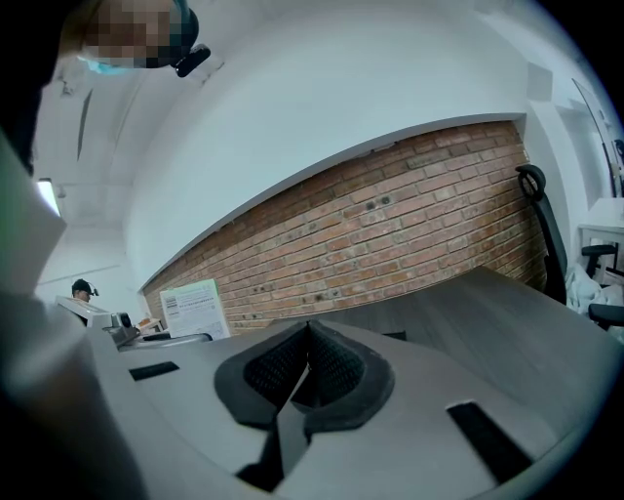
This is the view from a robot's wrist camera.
The spot at pixel <311, 259> — depth? A rough figure will do. Answer: approximately 74 centimeters
Which has the lower depth value, the spot at pixel <414, 317> or the spot at pixel <338, 244>? Answer: the spot at pixel <414, 317>
does the spot at pixel <342, 214> exceed 30 centimeters in distance from the camera
True or false? Answer: true
Guess how far the spot at pixel <348, 301> is from the lens. A rough figure will do. Answer: approximately 70 centimeters
How much distance separates the camera from the spot at pixel <206, 139>? A rough figure will do. Answer: approximately 71 centimeters
What is the direct line distance between the spot at pixel <342, 214> and the spot at pixel <311, 259>? A rough figure will do. Answer: approximately 27 centimeters
